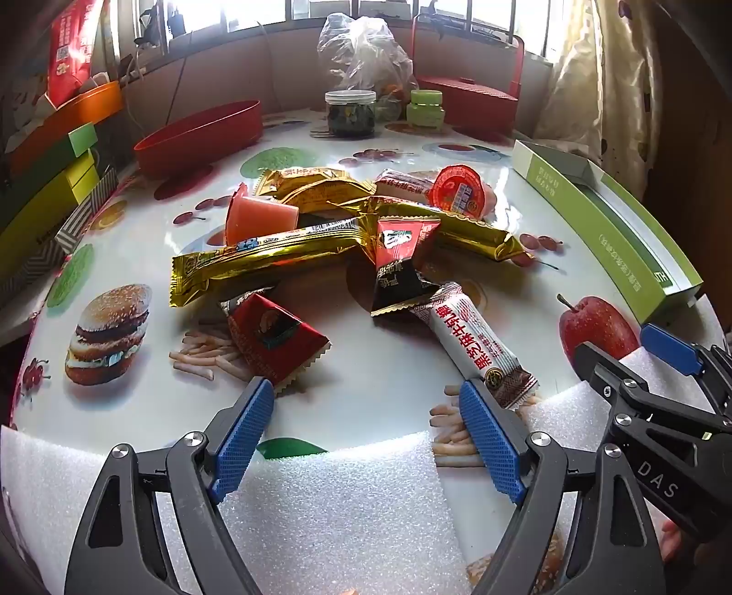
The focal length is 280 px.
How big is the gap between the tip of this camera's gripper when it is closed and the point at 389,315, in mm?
36

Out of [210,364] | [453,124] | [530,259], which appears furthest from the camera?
[453,124]

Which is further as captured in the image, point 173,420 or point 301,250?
point 301,250

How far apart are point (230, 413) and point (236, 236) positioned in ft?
0.34

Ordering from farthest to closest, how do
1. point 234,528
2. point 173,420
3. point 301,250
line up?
point 301,250 → point 173,420 → point 234,528

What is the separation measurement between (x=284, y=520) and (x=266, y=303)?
0.09 m

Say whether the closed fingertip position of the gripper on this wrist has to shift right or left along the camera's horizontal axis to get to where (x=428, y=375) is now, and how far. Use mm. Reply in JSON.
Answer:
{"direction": "right", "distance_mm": 30}

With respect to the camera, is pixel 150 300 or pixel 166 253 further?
pixel 166 253

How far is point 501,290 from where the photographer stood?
0.16m

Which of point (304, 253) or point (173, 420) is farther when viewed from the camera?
point (304, 253)

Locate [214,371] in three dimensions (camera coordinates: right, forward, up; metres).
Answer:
(-0.074, 0.124, -0.032)

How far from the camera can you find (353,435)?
10.8 centimetres

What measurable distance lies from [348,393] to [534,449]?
0.08 m

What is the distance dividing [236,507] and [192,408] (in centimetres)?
5.3

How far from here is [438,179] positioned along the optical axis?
182 mm

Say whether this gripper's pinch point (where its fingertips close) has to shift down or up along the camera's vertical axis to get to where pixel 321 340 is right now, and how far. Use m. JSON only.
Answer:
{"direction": "up", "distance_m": 0.020}

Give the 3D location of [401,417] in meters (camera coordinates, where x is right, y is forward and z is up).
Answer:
(0.016, 0.112, -0.047)

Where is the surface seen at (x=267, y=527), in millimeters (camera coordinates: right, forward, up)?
(-36, 77, -83)

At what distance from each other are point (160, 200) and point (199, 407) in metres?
0.26

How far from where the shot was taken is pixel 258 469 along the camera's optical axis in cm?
9.3

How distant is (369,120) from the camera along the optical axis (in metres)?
0.33

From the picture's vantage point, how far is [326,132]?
0.34 metres

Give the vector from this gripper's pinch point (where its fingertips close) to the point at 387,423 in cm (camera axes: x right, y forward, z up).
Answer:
(1.0, -1.9, -1.4)

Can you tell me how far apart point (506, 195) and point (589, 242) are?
0.09 m

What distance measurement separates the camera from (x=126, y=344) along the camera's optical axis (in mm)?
130

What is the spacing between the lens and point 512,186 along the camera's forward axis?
244mm

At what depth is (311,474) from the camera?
9.2 centimetres
